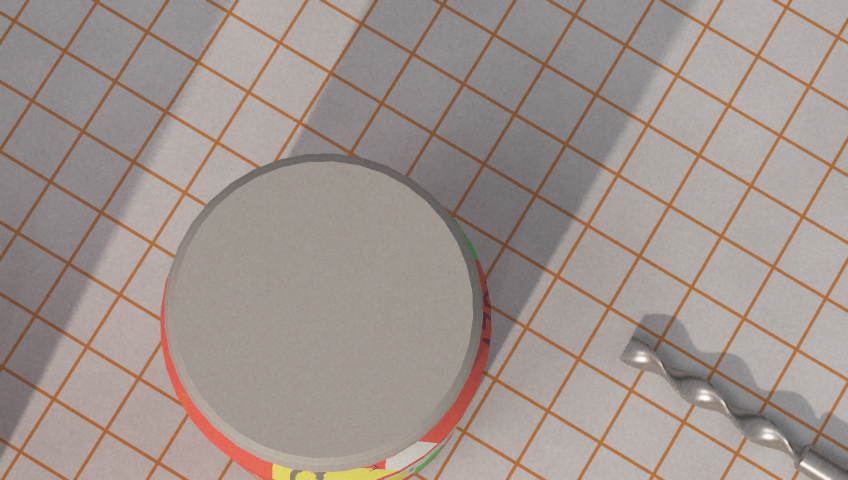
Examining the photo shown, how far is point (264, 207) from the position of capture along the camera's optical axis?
384 mm

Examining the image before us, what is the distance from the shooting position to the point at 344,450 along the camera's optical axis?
37.7cm

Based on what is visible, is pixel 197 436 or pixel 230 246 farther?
pixel 197 436

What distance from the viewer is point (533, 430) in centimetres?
48.0

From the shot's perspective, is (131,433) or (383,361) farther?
(131,433)

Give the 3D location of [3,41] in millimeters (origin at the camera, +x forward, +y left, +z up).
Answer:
(493, 103, 48)

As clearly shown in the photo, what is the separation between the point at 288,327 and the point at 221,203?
27 millimetres

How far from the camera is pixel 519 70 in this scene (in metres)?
0.495

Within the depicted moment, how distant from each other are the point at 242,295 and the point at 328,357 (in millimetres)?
20

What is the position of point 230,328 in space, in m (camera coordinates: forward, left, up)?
(0.380, 0.036, -0.017)

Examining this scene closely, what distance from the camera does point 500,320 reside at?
485mm

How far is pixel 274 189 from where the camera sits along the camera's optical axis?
385mm

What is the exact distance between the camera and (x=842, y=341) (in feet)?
1.593

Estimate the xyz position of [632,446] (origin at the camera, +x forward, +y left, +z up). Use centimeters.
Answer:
(48.0, -5.0, -4.9)

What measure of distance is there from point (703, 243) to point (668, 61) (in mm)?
46

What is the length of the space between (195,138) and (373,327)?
0.411 feet

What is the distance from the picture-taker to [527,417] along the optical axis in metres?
0.481

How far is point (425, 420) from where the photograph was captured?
14.91 inches
